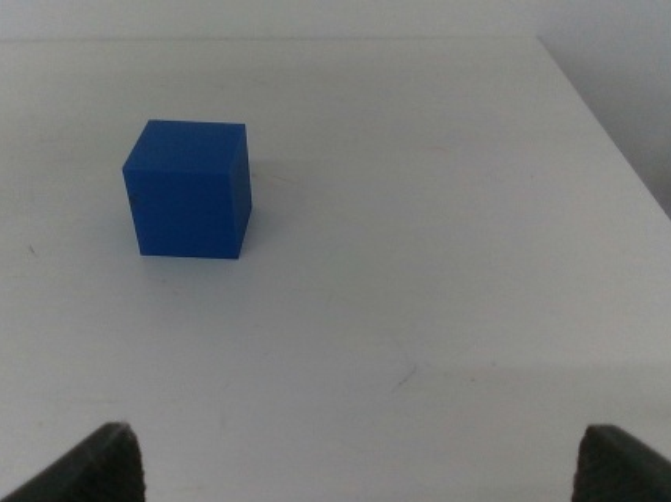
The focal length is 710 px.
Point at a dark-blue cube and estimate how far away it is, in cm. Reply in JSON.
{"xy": [187, 187], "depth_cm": 33.9}
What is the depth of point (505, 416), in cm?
28.6
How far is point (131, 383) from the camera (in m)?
0.30
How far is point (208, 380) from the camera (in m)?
0.30
